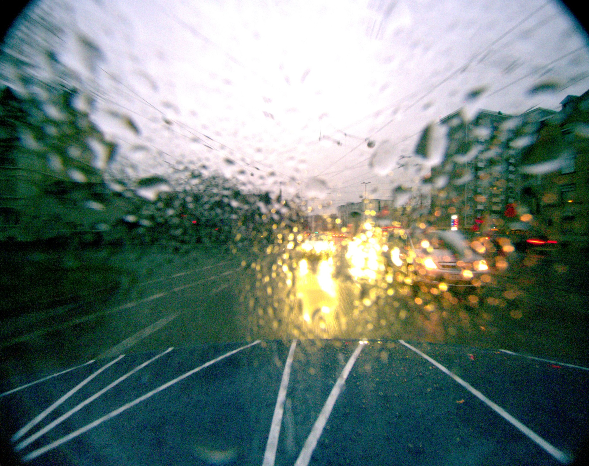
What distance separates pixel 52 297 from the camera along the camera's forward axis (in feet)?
16.4

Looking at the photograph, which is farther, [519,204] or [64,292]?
[519,204]

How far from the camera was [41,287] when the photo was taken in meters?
5.69

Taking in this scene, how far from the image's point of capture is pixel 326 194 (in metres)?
21.2

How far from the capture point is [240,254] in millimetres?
14729

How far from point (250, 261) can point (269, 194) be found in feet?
81.4

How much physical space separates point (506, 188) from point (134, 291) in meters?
102

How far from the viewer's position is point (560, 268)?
985 centimetres

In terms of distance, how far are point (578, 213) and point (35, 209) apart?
2516 inches

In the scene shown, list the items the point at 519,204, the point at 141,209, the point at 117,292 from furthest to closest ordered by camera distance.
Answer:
the point at 519,204
the point at 141,209
the point at 117,292

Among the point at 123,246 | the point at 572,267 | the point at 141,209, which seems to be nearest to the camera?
the point at 572,267

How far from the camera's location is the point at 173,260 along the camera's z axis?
38.6 ft

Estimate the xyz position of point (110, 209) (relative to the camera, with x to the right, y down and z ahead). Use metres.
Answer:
(-24.38, -3.42, 27.23)

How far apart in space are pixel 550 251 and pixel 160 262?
26.7 metres

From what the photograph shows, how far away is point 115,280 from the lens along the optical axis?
22.7 feet

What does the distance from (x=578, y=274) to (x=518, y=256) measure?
813cm

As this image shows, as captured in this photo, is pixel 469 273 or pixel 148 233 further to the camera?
pixel 148 233

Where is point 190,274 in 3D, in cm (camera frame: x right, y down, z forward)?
(-420, 157, 826)

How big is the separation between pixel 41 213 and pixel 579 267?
4843 centimetres

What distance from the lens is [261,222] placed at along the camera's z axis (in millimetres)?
35776

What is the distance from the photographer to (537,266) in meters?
10.5

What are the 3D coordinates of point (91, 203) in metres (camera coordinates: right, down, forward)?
(-26.54, -4.16, 26.89)

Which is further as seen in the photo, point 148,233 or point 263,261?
point 148,233
